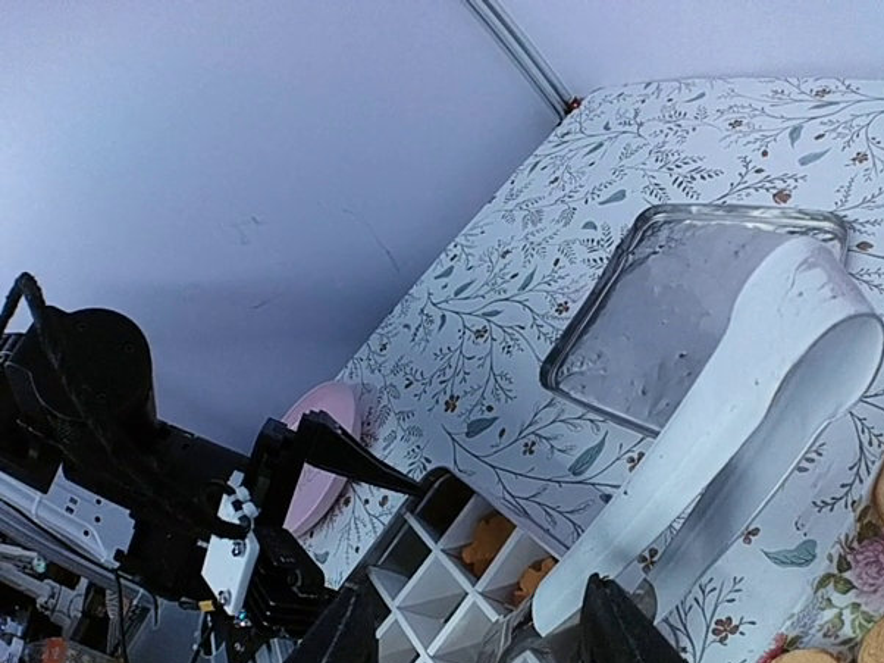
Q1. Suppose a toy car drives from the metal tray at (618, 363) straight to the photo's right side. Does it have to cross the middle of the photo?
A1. No.

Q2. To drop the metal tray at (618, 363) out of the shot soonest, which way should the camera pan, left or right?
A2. Left.

